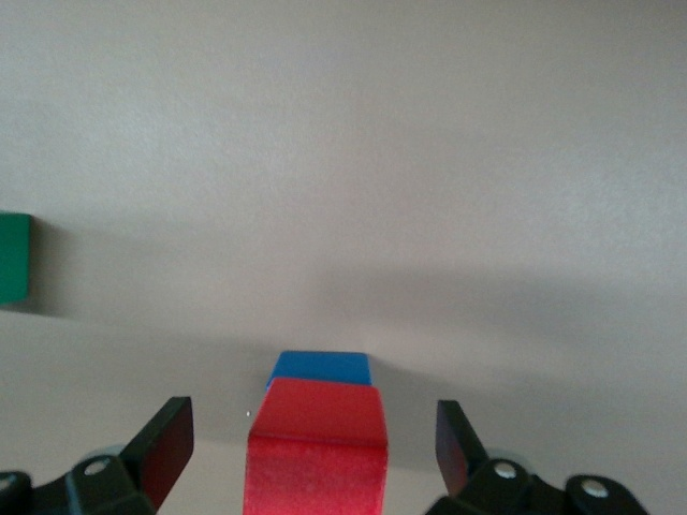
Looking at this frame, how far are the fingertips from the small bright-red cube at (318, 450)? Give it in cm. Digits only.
1.9
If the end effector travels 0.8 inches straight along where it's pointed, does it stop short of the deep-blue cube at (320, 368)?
Yep
